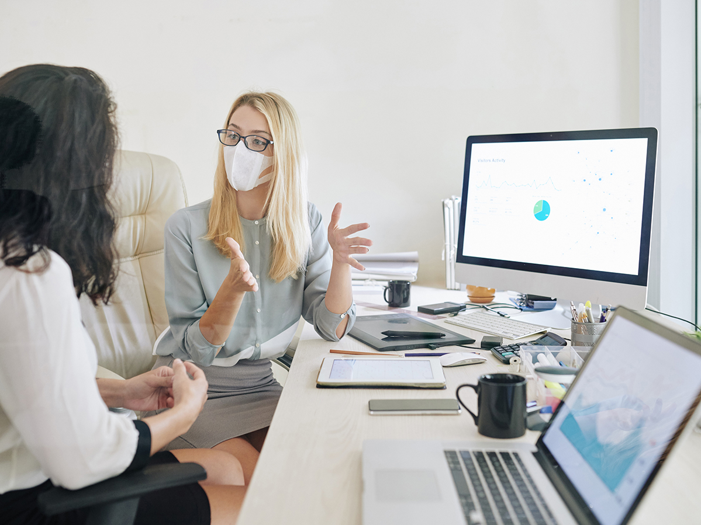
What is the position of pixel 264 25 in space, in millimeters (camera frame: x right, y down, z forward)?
(-209, -577, 1238)

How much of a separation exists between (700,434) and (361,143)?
1.09 metres

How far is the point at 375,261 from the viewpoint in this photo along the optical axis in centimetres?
171

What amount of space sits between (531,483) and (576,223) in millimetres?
816

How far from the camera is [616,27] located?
5.91ft

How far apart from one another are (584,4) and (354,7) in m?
0.91

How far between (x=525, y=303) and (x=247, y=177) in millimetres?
1035

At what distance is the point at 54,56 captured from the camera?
0.79 m

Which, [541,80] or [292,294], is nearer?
[292,294]

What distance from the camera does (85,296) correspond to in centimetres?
66

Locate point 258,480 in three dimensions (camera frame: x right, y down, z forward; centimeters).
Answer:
(-11, 27, 63)

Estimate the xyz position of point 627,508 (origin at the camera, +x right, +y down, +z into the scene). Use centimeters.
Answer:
(27, 24, 49)

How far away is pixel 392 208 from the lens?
1.63m

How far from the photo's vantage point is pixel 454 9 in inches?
65.7

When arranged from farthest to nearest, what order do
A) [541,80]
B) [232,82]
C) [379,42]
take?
[541,80] > [379,42] > [232,82]

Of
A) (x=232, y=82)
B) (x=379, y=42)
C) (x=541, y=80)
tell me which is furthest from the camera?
(x=541, y=80)

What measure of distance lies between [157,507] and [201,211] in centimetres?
51

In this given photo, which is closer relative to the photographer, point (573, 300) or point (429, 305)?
point (573, 300)

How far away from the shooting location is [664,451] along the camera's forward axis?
1.59 feet

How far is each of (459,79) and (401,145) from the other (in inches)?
12.3

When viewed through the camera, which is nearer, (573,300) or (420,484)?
(420,484)

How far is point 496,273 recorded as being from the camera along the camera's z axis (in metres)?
1.43

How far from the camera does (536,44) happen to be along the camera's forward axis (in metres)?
1.76
